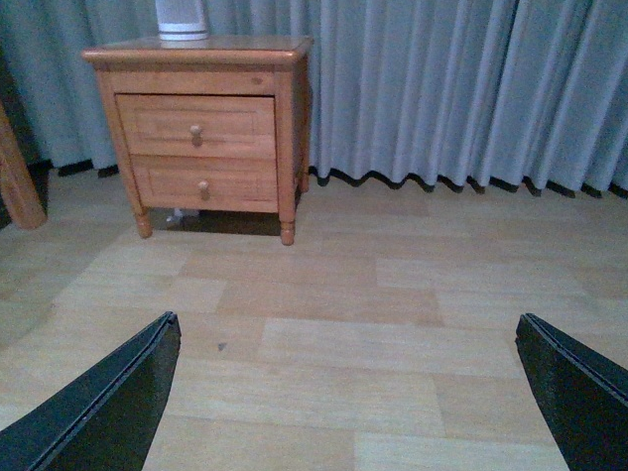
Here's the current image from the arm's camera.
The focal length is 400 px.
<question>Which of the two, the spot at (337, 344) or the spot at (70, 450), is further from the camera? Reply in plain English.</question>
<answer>Looking at the spot at (337, 344) and the spot at (70, 450), the one further back is the spot at (337, 344).</answer>
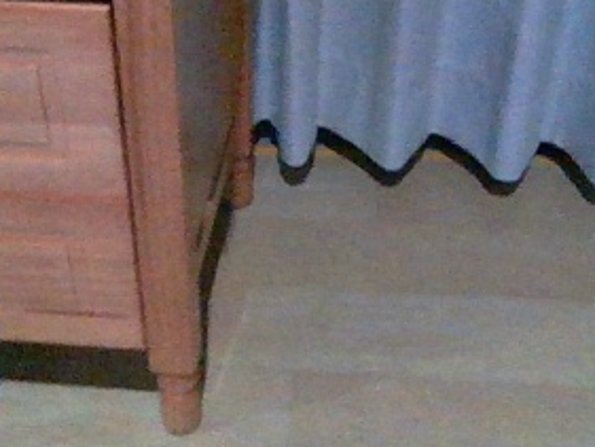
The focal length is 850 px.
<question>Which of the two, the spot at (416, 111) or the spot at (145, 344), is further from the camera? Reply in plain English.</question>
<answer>Looking at the spot at (416, 111) and the spot at (145, 344), the one further back is the spot at (416, 111).</answer>
